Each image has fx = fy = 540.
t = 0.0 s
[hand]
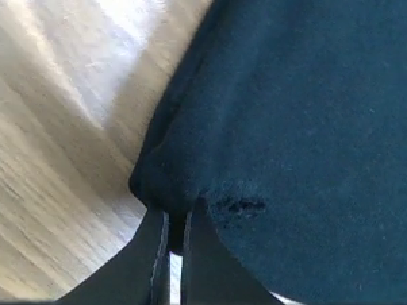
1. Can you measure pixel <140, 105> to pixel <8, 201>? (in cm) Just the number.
4.4
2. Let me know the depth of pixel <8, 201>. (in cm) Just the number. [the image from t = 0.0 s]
14.4
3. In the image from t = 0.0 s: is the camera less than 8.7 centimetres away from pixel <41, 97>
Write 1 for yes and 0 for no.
0
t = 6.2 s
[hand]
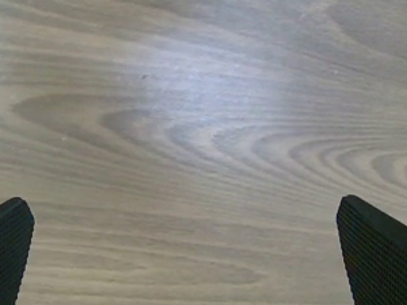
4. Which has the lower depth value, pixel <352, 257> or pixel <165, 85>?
pixel <352, 257>
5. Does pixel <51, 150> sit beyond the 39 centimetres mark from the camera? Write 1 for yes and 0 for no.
0
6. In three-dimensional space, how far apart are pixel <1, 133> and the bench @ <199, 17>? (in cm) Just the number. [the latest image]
9.3
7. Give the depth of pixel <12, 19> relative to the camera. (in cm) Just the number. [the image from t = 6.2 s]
19.8
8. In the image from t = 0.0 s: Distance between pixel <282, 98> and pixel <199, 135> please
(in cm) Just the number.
2.8
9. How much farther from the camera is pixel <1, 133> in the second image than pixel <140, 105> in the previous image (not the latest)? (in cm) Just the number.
6.9
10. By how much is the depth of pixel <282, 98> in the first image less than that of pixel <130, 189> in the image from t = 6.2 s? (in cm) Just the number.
8.4
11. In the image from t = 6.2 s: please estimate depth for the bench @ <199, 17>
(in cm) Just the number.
21.5
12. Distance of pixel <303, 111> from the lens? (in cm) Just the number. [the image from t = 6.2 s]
24.8
